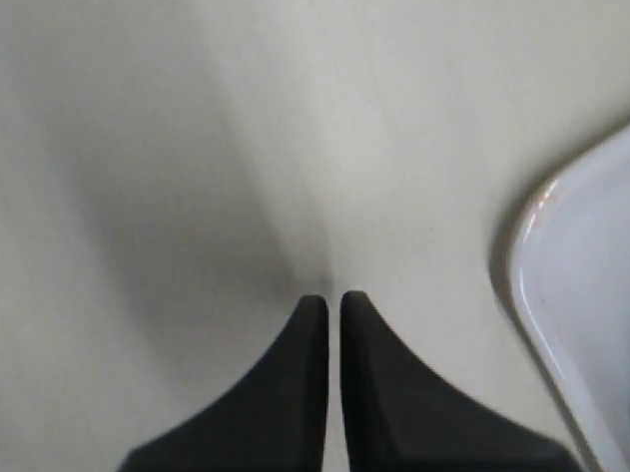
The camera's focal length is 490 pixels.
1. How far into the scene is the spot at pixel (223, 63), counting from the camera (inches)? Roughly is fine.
5 in
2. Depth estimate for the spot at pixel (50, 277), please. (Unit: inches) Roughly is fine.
5 in
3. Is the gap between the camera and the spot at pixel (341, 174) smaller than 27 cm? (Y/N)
Y
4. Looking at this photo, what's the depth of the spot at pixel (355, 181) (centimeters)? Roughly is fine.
14 cm
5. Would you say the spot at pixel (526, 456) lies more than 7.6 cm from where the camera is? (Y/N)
N
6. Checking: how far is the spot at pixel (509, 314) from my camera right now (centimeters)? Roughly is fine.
15 cm
